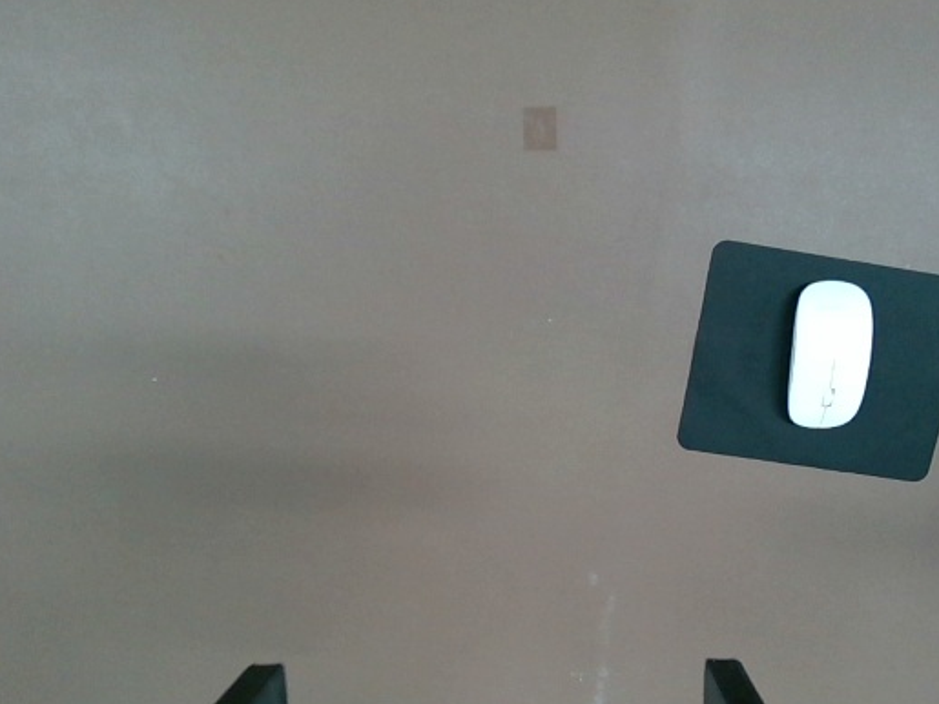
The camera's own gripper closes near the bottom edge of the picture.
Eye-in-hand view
[request] After a 19 cm push forward along its pointing axis, is the end effector still shy of the white mouse?
[reply] yes
[request] Does reaching the white mouse mean moving the hand left or right?
[reply] Looks like right.
